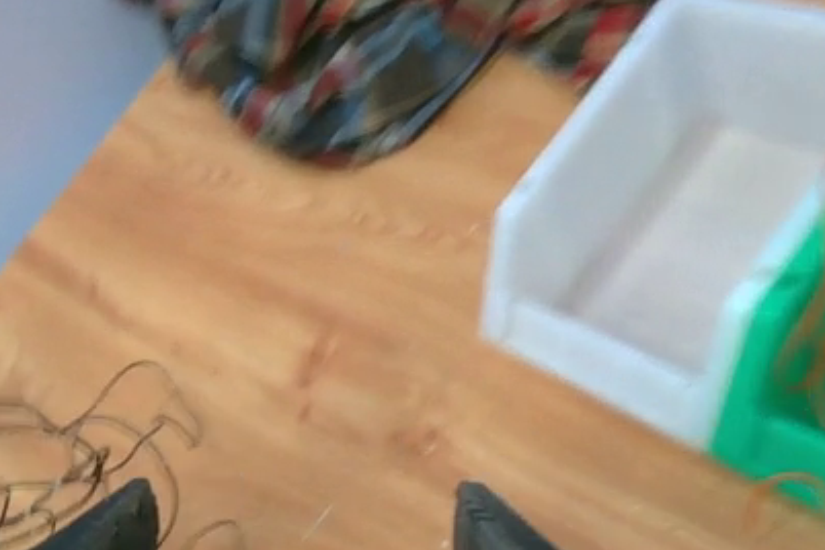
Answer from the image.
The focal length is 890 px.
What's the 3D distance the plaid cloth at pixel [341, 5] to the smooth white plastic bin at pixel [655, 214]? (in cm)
26.9cm
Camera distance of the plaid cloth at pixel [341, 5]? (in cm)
58.4cm
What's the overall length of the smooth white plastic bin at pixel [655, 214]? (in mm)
185mm
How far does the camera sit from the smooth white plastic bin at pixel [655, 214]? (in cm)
44.5cm
